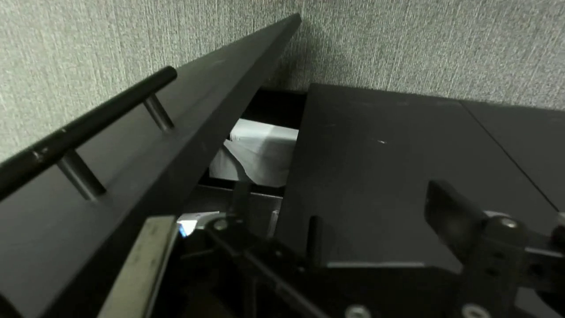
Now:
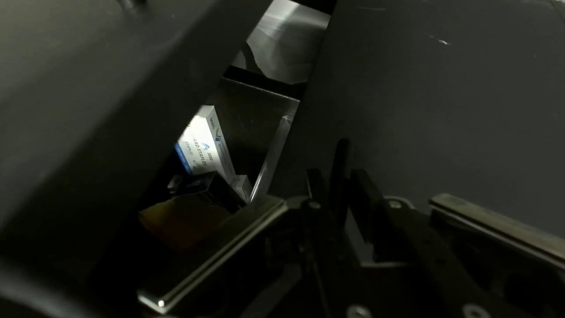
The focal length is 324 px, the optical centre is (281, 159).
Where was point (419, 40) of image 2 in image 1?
[364, 143]
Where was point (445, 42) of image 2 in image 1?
[383, 142]
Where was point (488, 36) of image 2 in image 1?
[415, 132]
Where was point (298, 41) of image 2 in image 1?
[278, 153]
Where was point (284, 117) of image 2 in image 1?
[274, 212]
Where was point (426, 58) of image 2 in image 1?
[370, 154]
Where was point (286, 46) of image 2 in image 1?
[269, 158]
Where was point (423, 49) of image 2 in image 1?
[368, 148]
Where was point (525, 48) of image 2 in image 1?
[443, 137]
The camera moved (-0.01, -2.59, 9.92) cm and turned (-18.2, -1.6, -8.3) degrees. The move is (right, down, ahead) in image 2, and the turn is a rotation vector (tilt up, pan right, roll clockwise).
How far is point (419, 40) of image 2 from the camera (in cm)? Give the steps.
Match in image 1: (364, 143)
Lens distortion: small
With the camera's turn undone = (364, 143) rotated by (18.2, 1.6, 8.3) degrees = (389, 49)
Parallax in x = 389 − 419 = -30 px
Pixels from centre = 389 − 281 = 108 px
Depth = (focal length × move right − pixels from centre × move ahead) ÷ parallax = (324 × (-0.01) − 108 × 9.92) ÷ (-30) = (-3.24 − 1071.36) ÷ (-30) = -1074.6 ÷ (-30) = 35.8 cm
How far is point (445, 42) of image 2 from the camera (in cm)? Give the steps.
Match in image 1: (383, 142)
Lens distortion: small
With the camera's turn undone = (383, 142) rotated by (18.2, 1.6, 8.3) degrees = (409, 50)
Parallax in x = 409 − 445 = -36 px
Pixels from centre = 409 − 281 = 128 px
Depth = (focal length × move right − pixels from centre × move ahead) ÷ parallax = (324 × (-0.01) − 128 × 9.92) ÷ (-36) = (-3.24 − 1269.76) ÷ (-36) = -1273 ÷ (-36) = 35.4 cm
